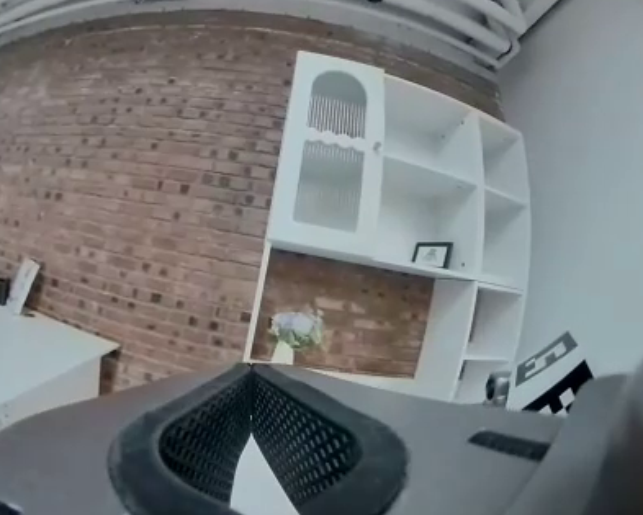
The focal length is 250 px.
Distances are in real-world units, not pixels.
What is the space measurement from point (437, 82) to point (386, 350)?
55.05 inches

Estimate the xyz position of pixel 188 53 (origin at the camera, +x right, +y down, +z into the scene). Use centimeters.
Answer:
(-58.5, -101.7, 85.9)

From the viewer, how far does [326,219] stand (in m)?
0.676

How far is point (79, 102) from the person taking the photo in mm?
703

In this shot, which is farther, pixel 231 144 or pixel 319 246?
pixel 231 144

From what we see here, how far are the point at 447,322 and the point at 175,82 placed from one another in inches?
60.14

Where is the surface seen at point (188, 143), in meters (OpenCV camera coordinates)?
(-0.534, -0.488, 0.864)

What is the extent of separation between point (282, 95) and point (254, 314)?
94.3 cm

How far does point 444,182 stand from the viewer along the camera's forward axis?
0.856m

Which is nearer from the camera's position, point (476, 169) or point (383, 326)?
point (476, 169)

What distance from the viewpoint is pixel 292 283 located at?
37.94 inches

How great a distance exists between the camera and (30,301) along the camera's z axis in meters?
0.643

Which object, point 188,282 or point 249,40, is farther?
point 249,40

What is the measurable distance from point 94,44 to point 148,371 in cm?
179.7

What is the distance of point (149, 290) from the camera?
32.23 inches

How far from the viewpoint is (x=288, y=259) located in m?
0.960

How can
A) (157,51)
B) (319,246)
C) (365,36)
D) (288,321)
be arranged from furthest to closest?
(365,36)
(157,51)
(288,321)
(319,246)

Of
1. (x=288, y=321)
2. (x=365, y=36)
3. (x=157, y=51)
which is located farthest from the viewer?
(x=365, y=36)

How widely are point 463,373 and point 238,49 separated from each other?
1.847 meters

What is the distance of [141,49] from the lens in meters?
0.790

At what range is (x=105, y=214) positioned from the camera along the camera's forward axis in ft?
2.512

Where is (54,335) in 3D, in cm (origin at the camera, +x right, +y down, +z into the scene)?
(-98.8, 33.8, 57.7)

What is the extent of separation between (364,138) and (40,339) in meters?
1.329
